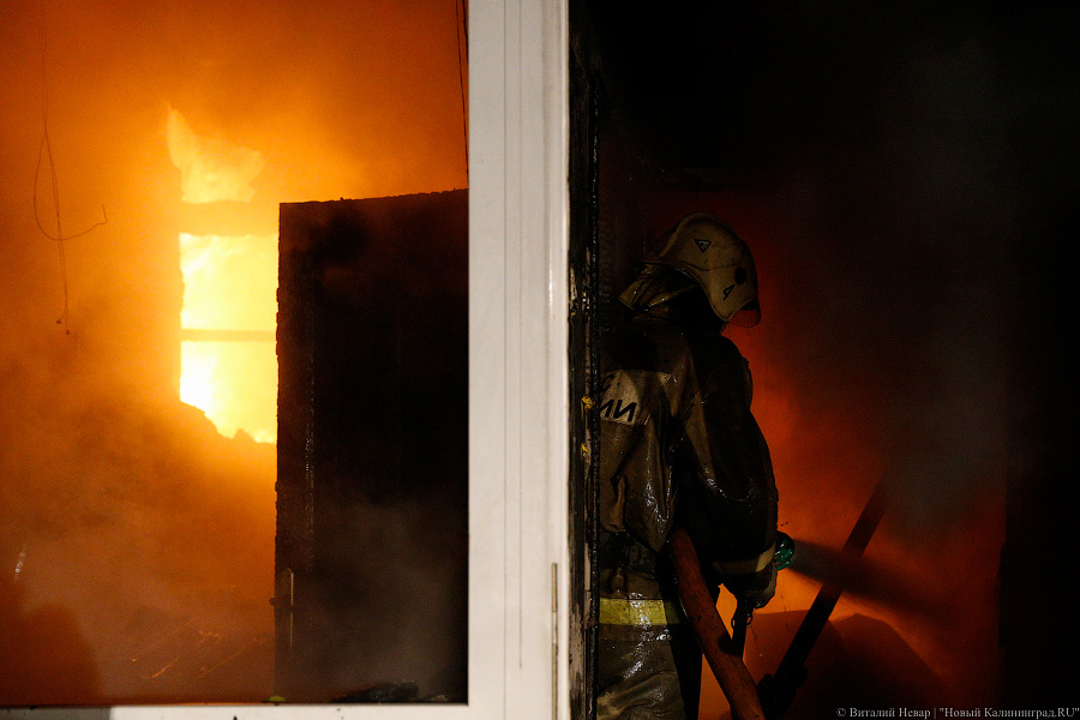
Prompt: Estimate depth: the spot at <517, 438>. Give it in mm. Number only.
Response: 1361

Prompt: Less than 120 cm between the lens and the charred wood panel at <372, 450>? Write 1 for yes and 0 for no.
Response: 0

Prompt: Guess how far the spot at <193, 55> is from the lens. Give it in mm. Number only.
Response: 1962

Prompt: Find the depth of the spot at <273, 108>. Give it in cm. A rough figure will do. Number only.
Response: 204

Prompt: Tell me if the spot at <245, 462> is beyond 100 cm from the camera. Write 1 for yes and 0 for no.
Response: 1

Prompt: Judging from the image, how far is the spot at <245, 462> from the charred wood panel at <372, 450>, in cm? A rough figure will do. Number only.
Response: 37

